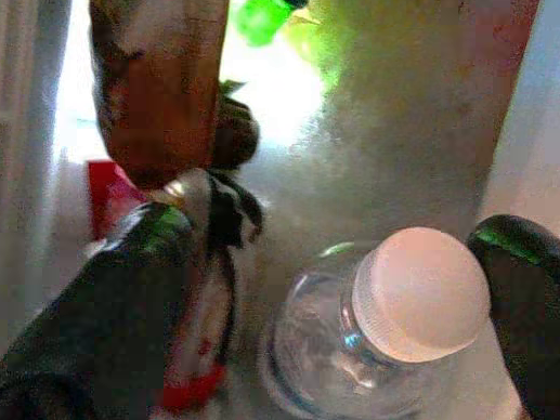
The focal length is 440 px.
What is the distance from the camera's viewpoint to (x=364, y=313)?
9.4 centimetres

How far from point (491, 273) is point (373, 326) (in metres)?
0.03

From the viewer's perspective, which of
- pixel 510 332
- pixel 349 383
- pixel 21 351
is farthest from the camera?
pixel 349 383

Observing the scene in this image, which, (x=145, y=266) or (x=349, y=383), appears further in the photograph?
(x=349, y=383)

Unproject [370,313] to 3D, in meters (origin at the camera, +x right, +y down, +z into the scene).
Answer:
(0.019, 0.022, 0.092)

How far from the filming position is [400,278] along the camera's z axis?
0.297ft

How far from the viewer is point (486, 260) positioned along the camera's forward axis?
0.09m

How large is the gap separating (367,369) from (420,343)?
26 mm

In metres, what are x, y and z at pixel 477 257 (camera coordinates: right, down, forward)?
(0.044, 0.010, 0.096)

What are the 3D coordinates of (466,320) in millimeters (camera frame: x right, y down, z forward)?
(38, 23, 88)

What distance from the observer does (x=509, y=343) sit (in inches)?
3.36

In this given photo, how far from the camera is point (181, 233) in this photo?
3.56 inches

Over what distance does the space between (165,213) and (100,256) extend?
19mm

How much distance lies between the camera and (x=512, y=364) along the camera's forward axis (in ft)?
0.28

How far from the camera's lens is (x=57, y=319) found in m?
0.07

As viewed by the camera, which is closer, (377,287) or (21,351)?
(21,351)

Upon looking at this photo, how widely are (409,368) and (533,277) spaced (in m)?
0.04

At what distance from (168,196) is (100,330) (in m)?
0.29

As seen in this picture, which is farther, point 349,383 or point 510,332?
point 349,383

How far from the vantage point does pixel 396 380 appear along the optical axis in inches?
4.27

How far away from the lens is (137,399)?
0.224 feet

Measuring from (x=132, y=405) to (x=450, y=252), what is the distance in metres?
0.07

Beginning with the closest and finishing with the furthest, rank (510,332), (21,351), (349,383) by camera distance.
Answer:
(21,351)
(510,332)
(349,383)
